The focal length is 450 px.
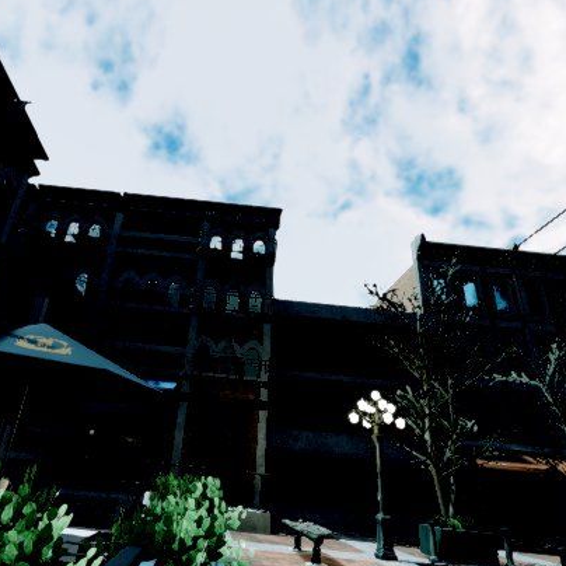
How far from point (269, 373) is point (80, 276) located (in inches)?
323

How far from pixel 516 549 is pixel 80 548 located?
38.3 ft

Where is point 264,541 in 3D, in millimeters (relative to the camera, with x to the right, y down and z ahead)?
(-618, 6536, 12354)

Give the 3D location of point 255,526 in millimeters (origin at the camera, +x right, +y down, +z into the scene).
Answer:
(-951, 7045, 14082)

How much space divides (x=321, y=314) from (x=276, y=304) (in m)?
2.15

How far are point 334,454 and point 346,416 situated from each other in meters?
1.63

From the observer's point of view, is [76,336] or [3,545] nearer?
[3,545]

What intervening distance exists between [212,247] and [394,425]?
1100 centimetres

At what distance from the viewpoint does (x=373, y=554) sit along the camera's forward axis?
12171 millimetres

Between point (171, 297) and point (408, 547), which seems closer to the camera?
point (408, 547)

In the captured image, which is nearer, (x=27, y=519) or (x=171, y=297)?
(x=27, y=519)

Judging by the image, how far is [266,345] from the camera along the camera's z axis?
18.4 metres

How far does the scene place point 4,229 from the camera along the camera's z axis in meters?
11.6

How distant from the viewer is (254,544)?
11.4 meters

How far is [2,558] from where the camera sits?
128 centimetres

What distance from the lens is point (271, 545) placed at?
11489 millimetres

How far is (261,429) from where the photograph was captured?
56.5ft

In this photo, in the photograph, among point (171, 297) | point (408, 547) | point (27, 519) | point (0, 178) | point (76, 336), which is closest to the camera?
point (27, 519)

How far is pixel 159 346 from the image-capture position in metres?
17.8

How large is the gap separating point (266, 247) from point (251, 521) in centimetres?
1061

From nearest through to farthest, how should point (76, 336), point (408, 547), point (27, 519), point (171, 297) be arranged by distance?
point (27, 519), point (408, 547), point (76, 336), point (171, 297)

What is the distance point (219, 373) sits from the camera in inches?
708

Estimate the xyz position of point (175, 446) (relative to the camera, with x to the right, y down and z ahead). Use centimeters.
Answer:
(-399, 576, 1649)
